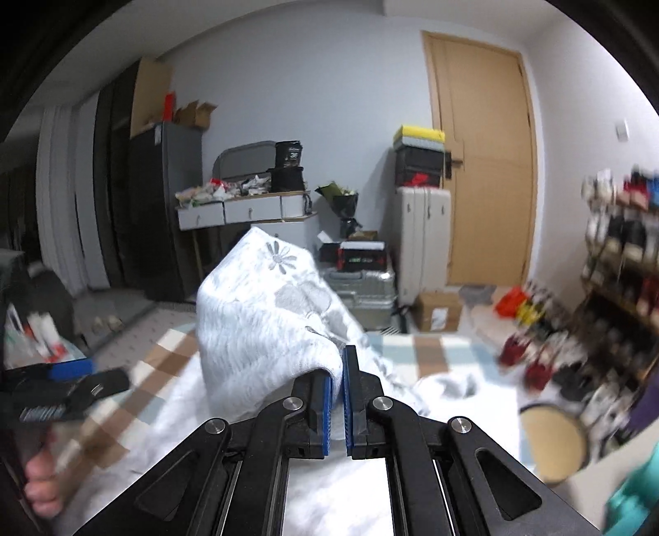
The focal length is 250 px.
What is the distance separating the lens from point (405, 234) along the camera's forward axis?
4.269 ft

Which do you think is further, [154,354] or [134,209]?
[134,209]

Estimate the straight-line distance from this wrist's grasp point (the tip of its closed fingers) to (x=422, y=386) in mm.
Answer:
266

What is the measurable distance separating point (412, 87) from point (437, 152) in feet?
2.180

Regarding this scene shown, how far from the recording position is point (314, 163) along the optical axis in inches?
65.00

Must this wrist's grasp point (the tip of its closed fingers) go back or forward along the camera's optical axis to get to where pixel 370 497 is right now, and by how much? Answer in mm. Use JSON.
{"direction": "forward", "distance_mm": 57}

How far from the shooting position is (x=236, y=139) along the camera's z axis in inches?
64.00

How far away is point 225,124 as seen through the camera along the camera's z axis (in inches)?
62.25

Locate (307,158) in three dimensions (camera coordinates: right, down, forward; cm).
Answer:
(-21.2, -88.7, 164.4)

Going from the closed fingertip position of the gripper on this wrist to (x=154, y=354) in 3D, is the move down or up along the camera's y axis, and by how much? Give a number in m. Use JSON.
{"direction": "down", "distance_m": 0.114}

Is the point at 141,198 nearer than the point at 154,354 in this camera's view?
No

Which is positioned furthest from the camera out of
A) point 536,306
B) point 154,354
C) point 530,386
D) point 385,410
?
point 536,306

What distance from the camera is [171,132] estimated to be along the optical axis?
1272mm

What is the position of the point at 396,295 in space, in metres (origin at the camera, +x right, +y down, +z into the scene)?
(0.344, 0.066, 1.430)

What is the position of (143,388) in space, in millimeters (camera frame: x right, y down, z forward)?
(-348, 189, 330)

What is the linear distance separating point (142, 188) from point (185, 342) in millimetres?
1646

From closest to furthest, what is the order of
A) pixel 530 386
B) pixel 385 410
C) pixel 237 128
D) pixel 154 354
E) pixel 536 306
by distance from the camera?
pixel 385 410
pixel 154 354
pixel 530 386
pixel 536 306
pixel 237 128

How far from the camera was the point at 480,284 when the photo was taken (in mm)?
1775

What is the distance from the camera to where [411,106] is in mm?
1425

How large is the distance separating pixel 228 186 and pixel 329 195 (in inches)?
26.88

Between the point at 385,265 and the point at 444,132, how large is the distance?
113.5 cm

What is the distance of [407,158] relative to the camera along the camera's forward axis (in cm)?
128.8

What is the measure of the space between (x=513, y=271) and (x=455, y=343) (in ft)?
5.550

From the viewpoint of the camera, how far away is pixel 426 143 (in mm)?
1249

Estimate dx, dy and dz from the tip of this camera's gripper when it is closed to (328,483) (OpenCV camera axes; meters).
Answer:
(-0.010, 0.171, 0.074)

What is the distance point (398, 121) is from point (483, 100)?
736 mm
